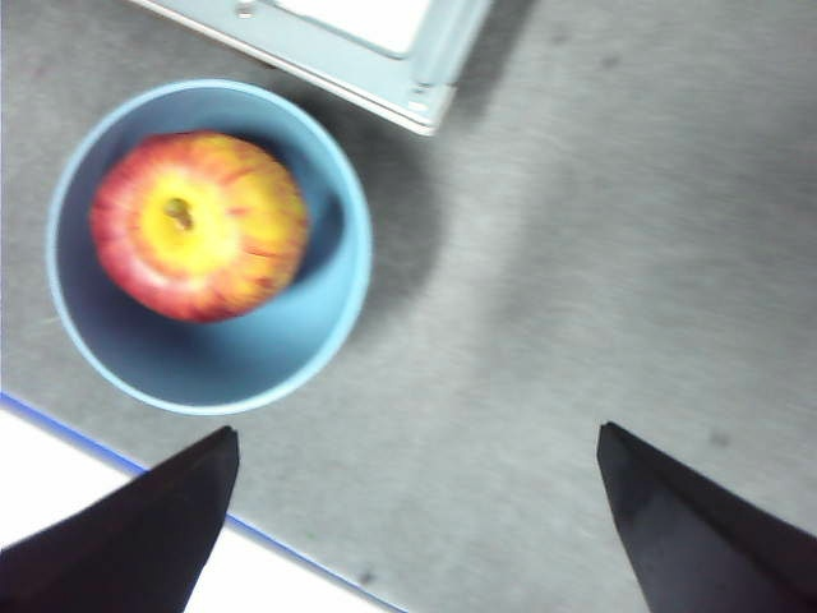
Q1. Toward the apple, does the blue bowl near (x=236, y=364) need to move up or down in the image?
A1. up

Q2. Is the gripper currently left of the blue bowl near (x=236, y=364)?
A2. no

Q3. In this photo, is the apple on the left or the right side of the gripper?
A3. left

